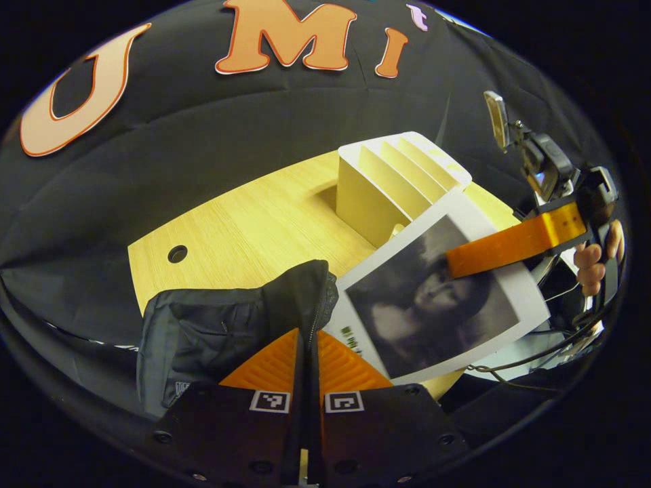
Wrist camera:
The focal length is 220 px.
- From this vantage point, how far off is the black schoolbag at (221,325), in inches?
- ~11.4 in
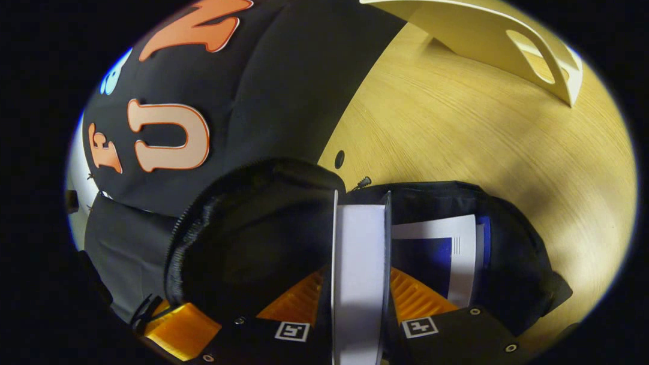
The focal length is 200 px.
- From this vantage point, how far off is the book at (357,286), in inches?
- ~4.0 in
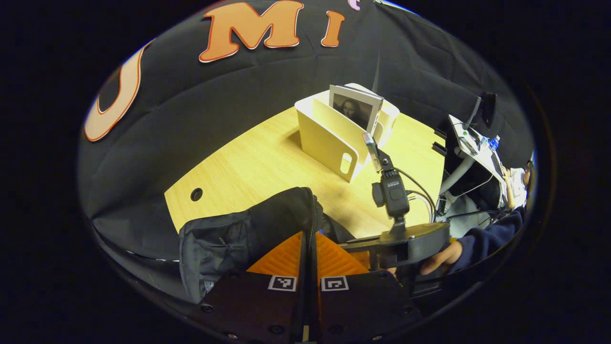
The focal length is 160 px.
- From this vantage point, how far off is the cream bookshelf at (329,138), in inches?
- ~14.6 in
